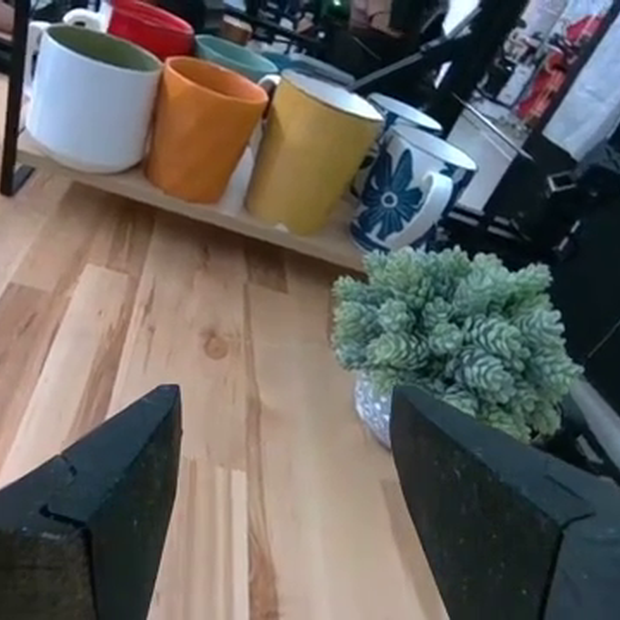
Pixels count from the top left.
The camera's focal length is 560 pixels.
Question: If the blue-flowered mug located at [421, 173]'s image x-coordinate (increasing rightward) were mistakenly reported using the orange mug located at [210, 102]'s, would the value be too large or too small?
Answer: Too small

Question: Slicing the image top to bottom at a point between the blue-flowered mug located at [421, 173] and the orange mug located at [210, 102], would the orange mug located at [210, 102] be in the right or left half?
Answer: Left

